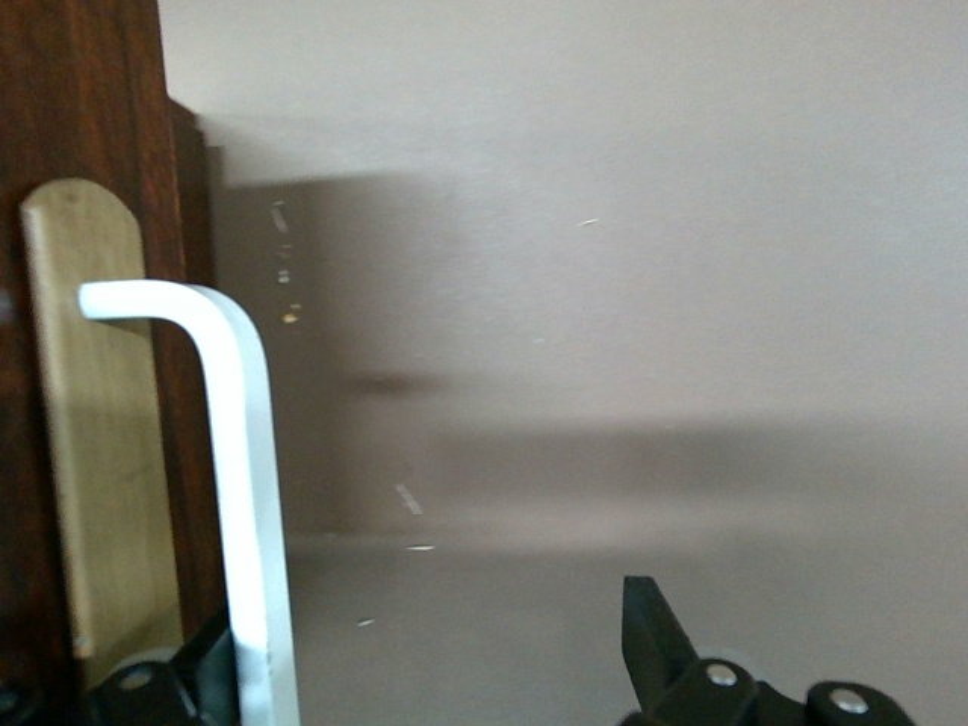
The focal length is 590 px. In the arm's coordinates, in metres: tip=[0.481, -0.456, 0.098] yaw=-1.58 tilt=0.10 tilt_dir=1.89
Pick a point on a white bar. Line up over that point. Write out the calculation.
White bar: at (223, 333)
Going straight down, the gripper lands at: (487, 480)
Error right in the image ≈ -0.037 m
Error up in the image ≈ 0.076 m
Image right, in the arm's axes = (cos(yaw), sin(yaw)) = (cos(-1.58), sin(-1.58)) = (-0.009, -1.000)
Image up, in the arm's axes = (-sin(yaw), cos(yaw)) = (1.000, -0.009)
Move = error right * image right + error up * image up = -0.037 * (-0.009, -1.000) + 0.076 * (1.000, -0.009) = (0.076, 0.036) m
New position = tip + move = (0.481, -0.456) + (0.076, 0.036) = (0.557, -0.420) m
Length of the move = sqrt(0.076^2 + 0.036^2) = 0.084 m
Lined up already (within 0.02 m)? 0.084 >= 0.02, so no
